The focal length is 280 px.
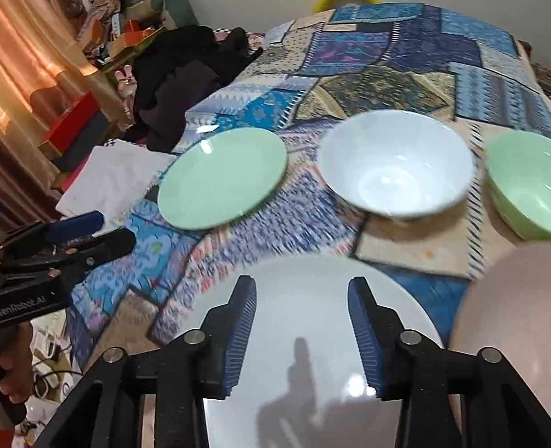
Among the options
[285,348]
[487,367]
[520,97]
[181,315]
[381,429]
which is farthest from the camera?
[520,97]

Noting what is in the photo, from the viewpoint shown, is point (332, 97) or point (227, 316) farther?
point (332, 97)

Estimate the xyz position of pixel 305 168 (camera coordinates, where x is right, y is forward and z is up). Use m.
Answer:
(0.033, 0.307, 0.062)

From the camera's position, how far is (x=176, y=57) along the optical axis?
62.7 cm

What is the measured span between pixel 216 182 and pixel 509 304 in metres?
0.344

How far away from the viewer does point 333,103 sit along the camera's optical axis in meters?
0.381

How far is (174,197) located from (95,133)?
0.856m

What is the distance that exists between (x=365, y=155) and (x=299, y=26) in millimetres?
617

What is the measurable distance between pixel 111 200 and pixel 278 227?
1.990ft

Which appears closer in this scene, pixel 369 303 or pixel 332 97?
pixel 369 303

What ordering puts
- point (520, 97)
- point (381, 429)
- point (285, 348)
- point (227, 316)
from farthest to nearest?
1. point (520, 97)
2. point (285, 348)
3. point (381, 429)
4. point (227, 316)

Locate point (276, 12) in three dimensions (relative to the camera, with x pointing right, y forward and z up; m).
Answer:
(-0.024, 1.197, 1.144)

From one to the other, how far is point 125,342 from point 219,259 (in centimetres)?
14.2

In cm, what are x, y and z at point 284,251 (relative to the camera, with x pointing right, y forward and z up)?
(0.8, 24.0, -2.3)

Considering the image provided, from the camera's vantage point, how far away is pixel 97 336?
0.261m

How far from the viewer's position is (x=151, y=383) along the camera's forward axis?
0.066 meters

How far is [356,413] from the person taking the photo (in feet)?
0.475

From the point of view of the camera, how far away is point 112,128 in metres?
0.960

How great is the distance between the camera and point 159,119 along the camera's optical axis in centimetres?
59.7

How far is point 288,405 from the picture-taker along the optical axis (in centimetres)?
16.5

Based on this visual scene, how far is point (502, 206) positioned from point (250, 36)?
0.906 m

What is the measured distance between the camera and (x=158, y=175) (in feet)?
1.865
